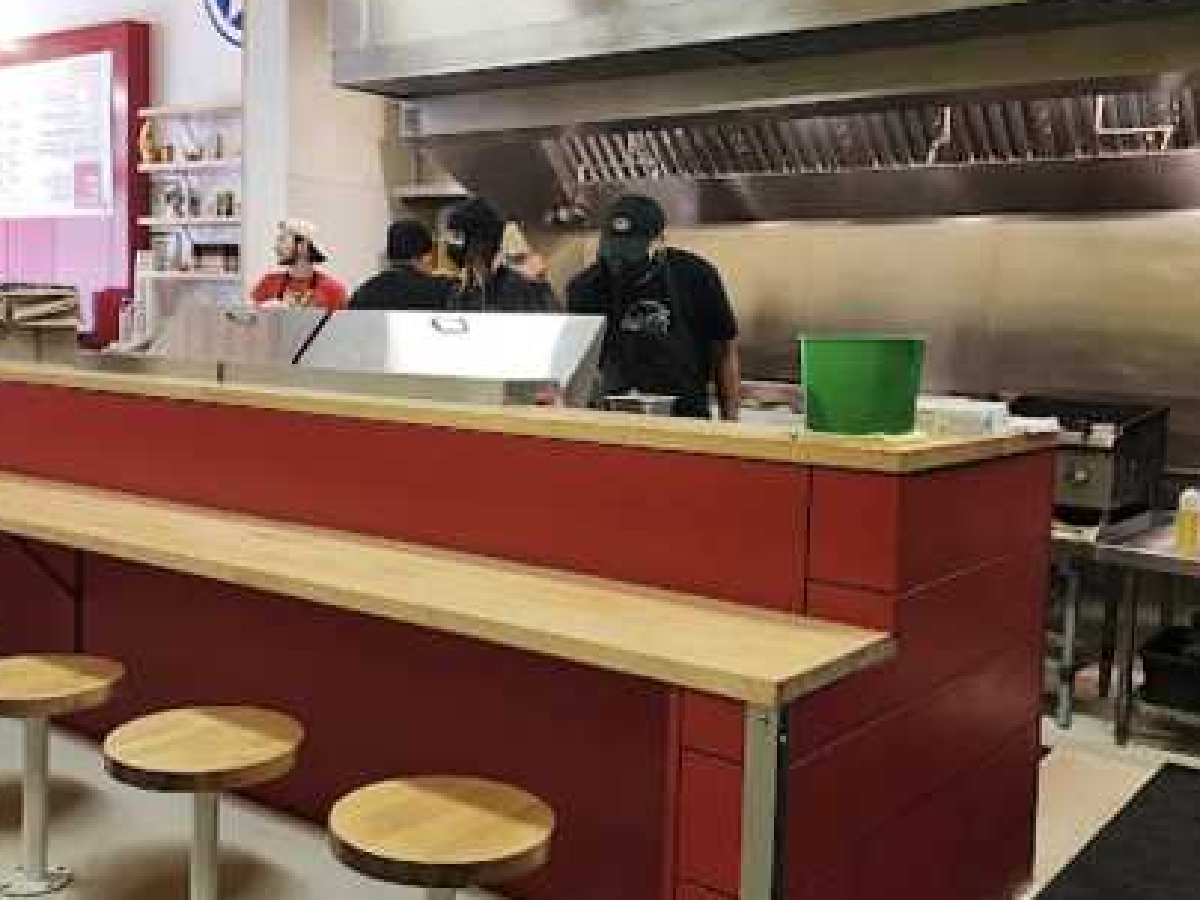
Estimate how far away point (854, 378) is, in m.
2.180
